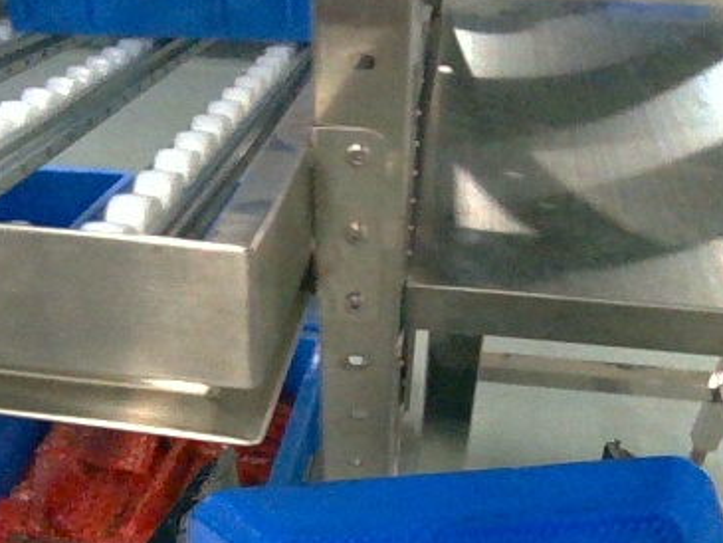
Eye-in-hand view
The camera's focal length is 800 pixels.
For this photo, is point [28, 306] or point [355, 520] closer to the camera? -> point [355, 520]
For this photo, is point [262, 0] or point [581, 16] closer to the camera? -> point [262, 0]
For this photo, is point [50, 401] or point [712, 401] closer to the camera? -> point [50, 401]
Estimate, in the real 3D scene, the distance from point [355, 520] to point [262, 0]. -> 71.6 cm
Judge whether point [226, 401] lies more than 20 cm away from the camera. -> yes
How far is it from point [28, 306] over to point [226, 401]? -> 9.8 cm
